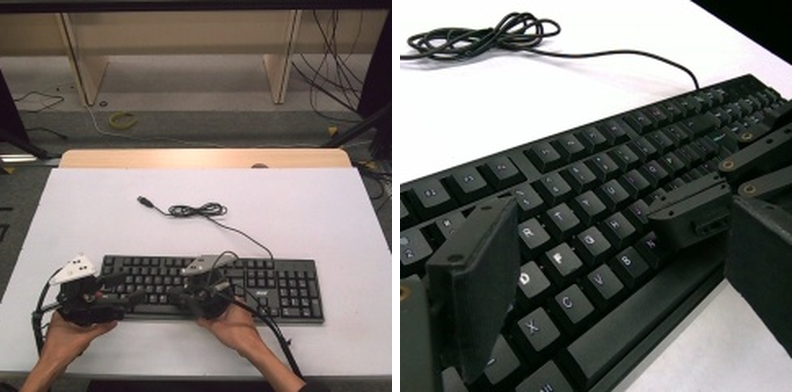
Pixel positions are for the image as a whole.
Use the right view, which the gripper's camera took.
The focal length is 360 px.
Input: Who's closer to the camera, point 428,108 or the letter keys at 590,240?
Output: the letter keys at 590,240
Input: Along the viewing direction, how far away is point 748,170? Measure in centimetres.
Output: around 18.0 cm
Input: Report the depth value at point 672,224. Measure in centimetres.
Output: around 16.9 cm
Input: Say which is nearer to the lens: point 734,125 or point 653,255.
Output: point 653,255
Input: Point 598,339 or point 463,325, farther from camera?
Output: point 598,339
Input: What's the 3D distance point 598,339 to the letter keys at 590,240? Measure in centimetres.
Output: around 4.6 cm
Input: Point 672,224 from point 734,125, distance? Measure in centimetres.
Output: around 16.4 cm
